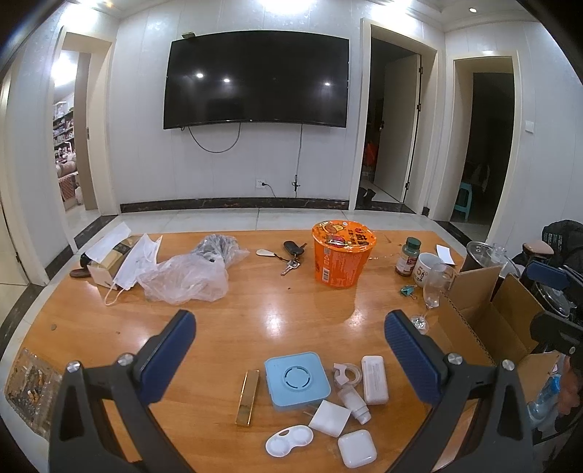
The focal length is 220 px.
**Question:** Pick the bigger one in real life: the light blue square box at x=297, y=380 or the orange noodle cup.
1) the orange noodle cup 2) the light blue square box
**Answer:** 1

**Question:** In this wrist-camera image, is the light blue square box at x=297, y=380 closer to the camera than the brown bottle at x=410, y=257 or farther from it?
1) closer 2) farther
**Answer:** 1

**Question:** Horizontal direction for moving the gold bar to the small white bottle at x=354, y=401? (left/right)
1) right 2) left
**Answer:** 1

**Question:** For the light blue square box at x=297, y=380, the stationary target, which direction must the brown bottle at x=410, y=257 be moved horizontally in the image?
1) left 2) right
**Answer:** 1

